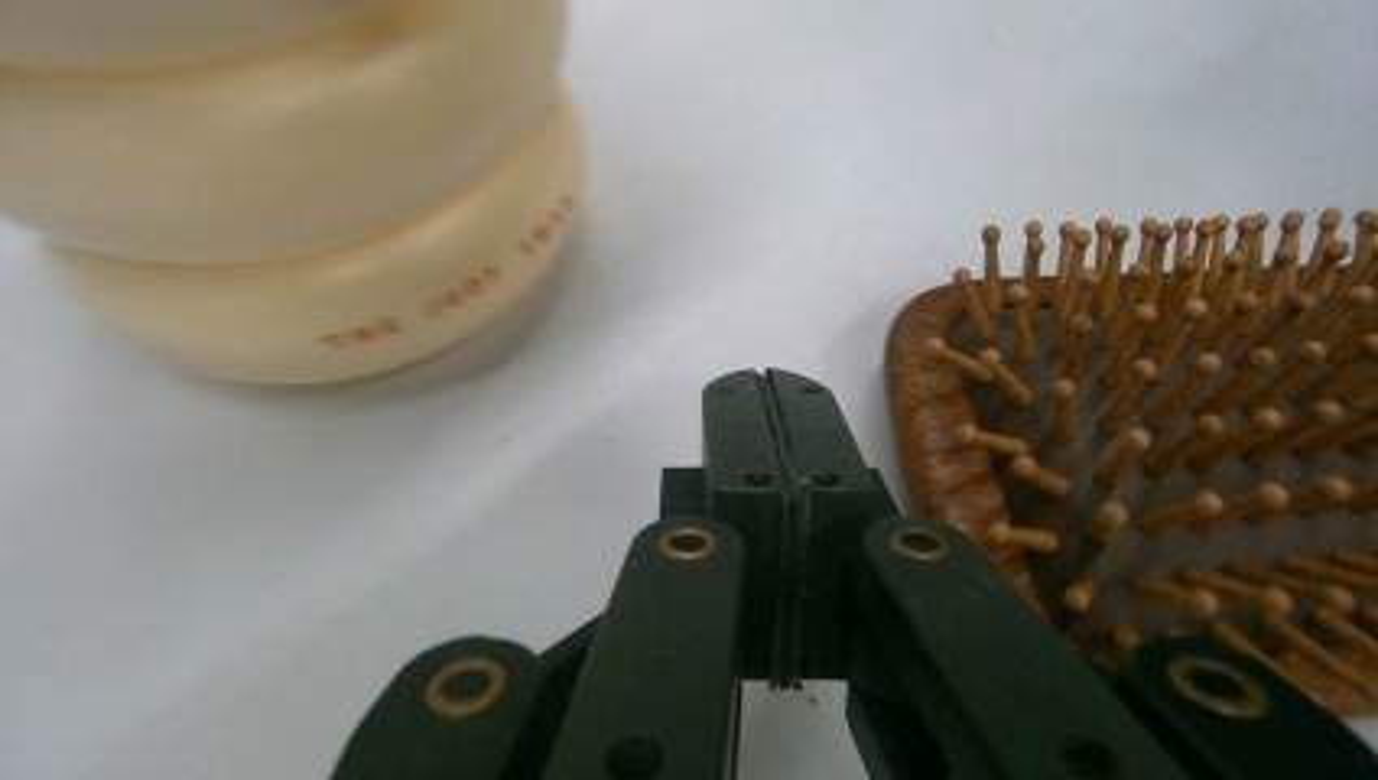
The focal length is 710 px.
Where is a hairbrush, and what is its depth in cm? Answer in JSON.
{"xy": [1135, 388], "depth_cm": 10.3}
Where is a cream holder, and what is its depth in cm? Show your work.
Pixel: (336, 316)
Edge pixels: (131, 336), (576, 202)
Size in pixels = √((576 - 131)² + (336 - 202)²) = 465 px
Real size ≈ 8.5 cm
Distance = focal length × real size / size in pixels = 710 × 8.5 / 465 = 13.0 cm
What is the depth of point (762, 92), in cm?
19.9
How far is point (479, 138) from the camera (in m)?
0.108
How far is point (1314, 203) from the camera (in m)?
0.181
